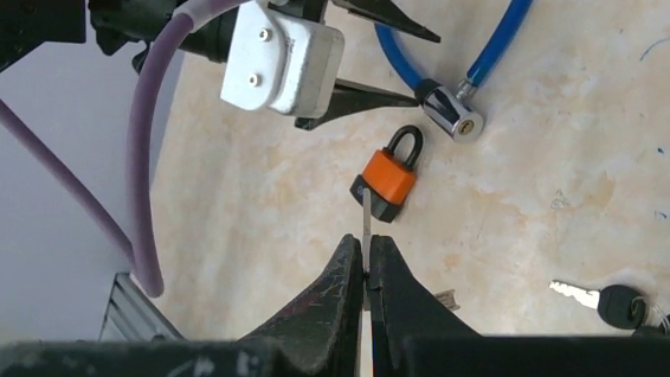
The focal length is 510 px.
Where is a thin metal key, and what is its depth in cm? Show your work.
Location: (619, 301)
Edges: (566, 295), (646, 312)
Apparent span = sqrt((646 - 566)^2 + (312 - 295)^2) = 82 px
Physical span: about 4.4 cm
Depth = focal length * physical span / apparent span = 510 * 4.4 / 82 = 27.4 cm
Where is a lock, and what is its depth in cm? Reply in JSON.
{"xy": [386, 179], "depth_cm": 38.5}
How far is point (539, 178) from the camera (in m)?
0.318
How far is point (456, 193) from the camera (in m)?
0.361
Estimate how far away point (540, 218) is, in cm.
31.2
